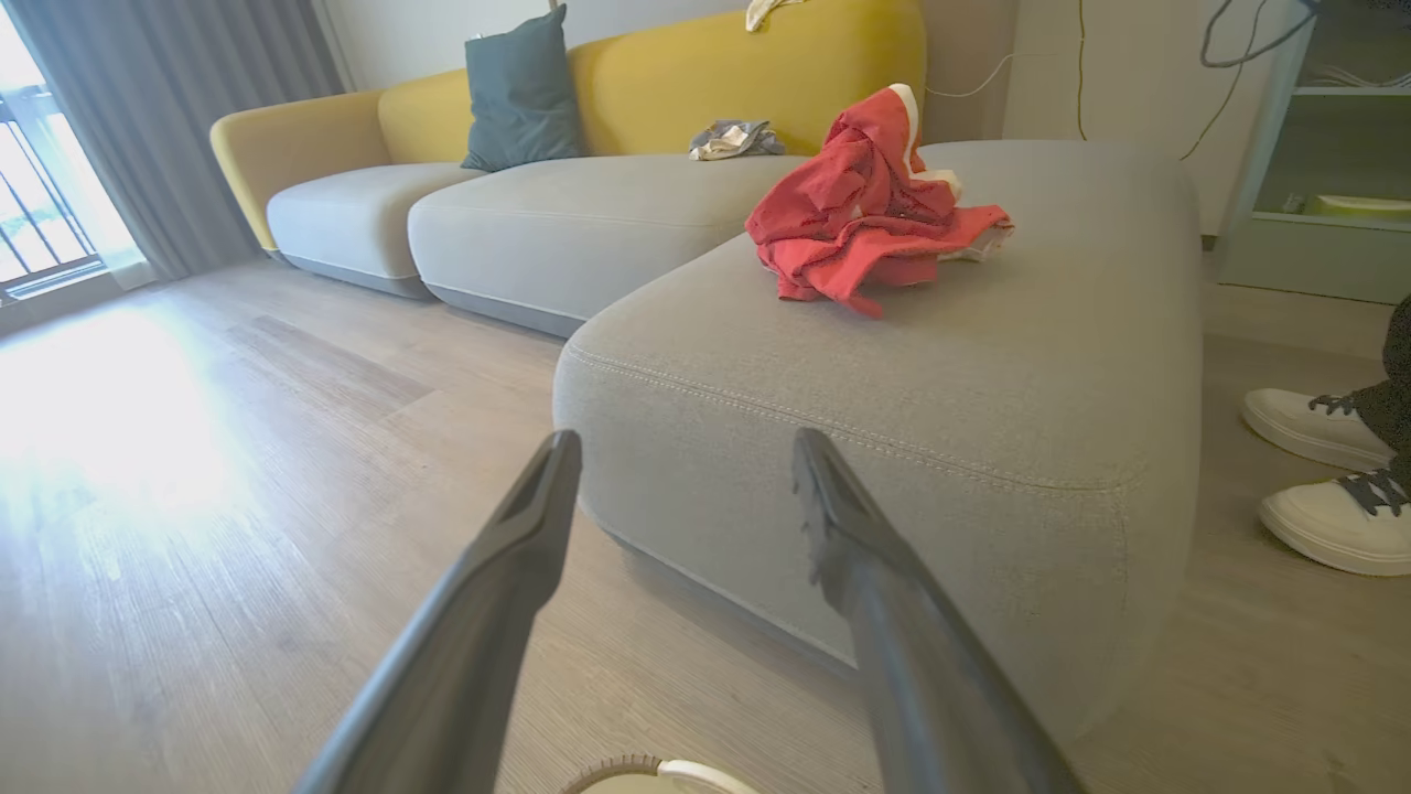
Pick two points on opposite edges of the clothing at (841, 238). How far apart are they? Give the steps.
Actual span ≈ 16.6 cm
Endpoints: (777, 288), (928, 172)
Span in the image = √((928 - 777)² + (288 - 172)²) = 190 px
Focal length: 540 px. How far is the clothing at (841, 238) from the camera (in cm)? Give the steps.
Depth = focal length × actual span / span in the image = 540 × 16.6 / 190 = 47.2 cm
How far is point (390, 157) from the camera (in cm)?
243.4
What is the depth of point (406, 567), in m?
0.768
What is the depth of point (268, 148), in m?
2.113
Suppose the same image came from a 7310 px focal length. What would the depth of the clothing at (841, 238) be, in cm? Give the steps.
Depth = focal length × actual span / span in the image = 7310 × 16.6 / 190 = 638.7 cm
